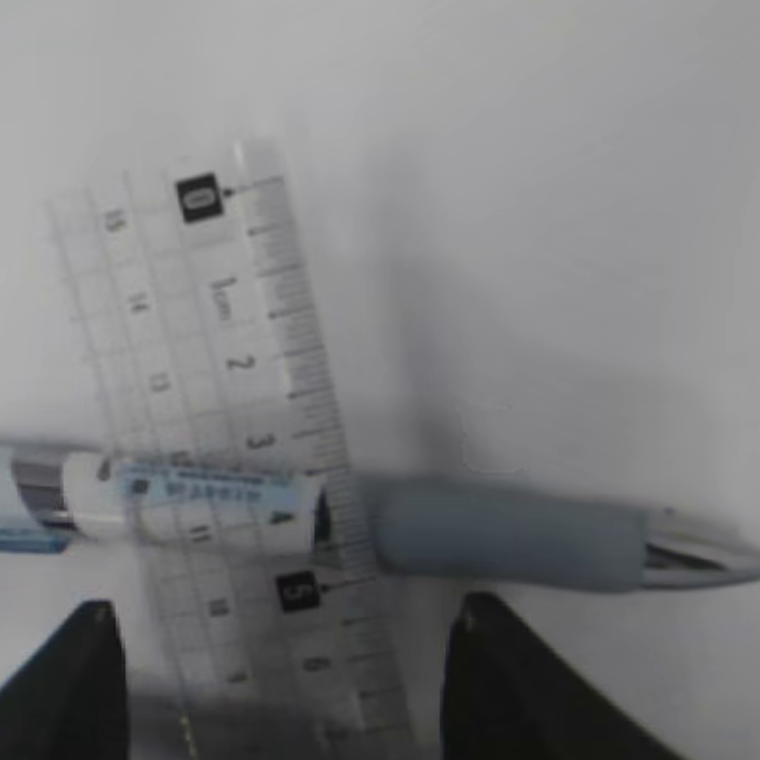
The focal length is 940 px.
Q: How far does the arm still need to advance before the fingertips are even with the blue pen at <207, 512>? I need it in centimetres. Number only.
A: 0.5
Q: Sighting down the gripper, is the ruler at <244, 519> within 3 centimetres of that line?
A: Yes
